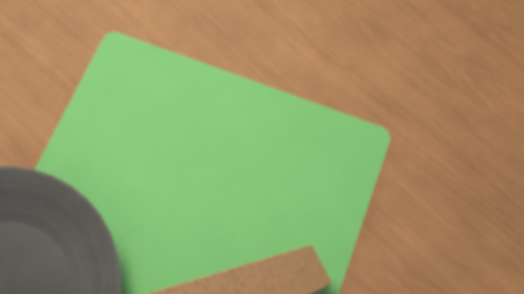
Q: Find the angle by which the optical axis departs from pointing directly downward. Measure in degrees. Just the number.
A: 19
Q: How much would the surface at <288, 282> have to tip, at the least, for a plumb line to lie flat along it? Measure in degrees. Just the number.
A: 34
